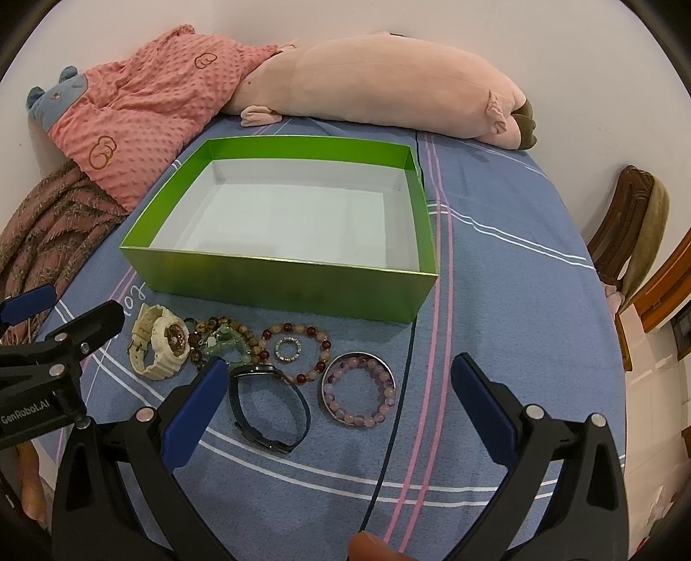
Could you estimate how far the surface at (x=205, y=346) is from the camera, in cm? 20.3 cm
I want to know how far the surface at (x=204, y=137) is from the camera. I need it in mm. 437 mm
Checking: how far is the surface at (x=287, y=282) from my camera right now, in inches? 7.7 in
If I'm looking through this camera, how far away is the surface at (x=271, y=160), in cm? 31.7 cm
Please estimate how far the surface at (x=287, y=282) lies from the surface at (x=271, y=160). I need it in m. 0.208 m
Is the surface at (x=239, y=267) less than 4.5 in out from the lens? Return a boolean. false
